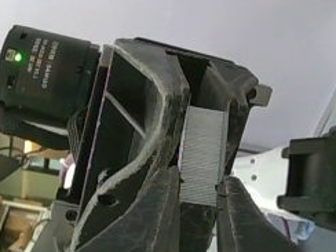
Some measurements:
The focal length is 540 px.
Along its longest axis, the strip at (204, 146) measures 27 millimeters.
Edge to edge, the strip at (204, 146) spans 12 millimeters.
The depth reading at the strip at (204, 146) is 153 millimeters.
